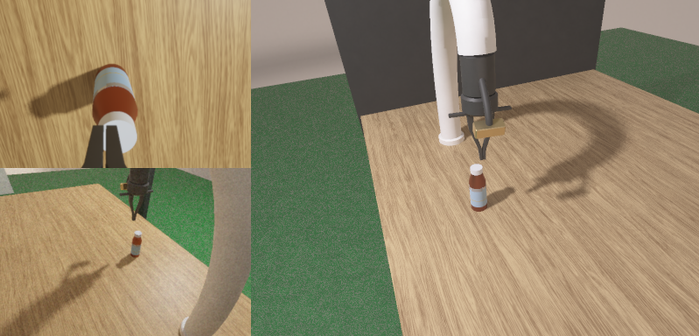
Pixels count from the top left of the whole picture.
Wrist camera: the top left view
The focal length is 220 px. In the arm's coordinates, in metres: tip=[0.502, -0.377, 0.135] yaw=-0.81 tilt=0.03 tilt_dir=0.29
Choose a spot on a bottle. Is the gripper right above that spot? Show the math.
Bottle: at (115, 104)
Going straight down, the gripper lands at: (103, 54)
Offset right in the image ≈ 0.010 m
Offset up in the image ≈ -0.017 m
Image right, in the arm's axes = (cos(yaw), sin(yaw)) = (cos(-0.81), sin(-0.81)) = (0.689, -0.724)
Image up, in the arm's axes = (-sin(yaw), cos(yaw)) = (0.724, 0.689)
Move = offset right × image right + offset up × image up = 0.010 × (0.689, -0.724) + (-0.017) × (0.724, 0.689) = (-0.005, -0.019) m
New position = tip + move = (0.502, -0.377) + (-0.005, -0.019) = (0.497, -0.396) m
Length of the move = √((-0.005)² + (-0.019)²) = 0.01965 m
Lined up (within 0.02 m)? 0.01965 < 0.02, so yes
